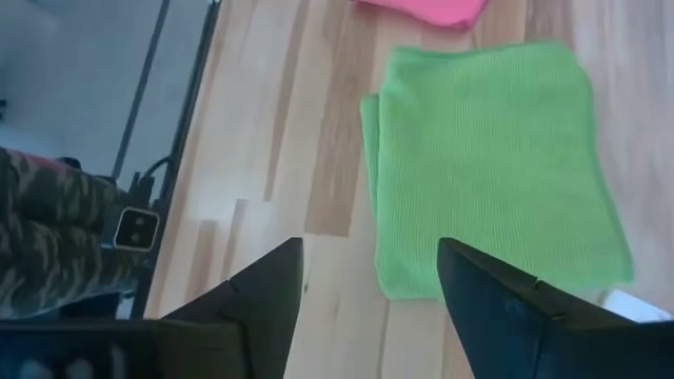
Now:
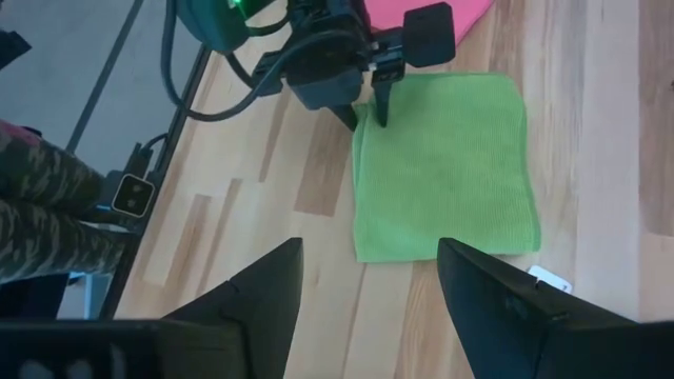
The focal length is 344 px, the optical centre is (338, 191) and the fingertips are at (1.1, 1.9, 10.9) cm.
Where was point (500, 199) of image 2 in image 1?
[566, 210]
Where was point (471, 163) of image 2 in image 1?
[520, 164]
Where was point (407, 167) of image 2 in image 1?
[435, 175]
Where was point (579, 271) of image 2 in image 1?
out of view
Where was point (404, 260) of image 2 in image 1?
[438, 293]
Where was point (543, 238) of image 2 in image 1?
[633, 261]
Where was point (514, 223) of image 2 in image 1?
[588, 243]
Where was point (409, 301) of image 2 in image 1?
[445, 350]
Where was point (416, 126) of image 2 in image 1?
[444, 122]
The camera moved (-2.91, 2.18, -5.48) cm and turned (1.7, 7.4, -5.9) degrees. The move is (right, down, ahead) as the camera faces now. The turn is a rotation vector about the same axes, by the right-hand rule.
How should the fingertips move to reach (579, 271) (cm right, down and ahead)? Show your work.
Match in image 1: out of view, so can't triangulate
Depth by eye ≈ 28.3 cm
Right of the camera ≈ 20.1 cm
Down from the camera ≈ 6.6 cm
From the fingertips = (right, down, depth) - fingertips = (20.1, 6.6, 28.3) - (1.1, 1.9, 10.9) = (19.0, 4.7, 17.4) cm
Is that point where the fingertips would close? no
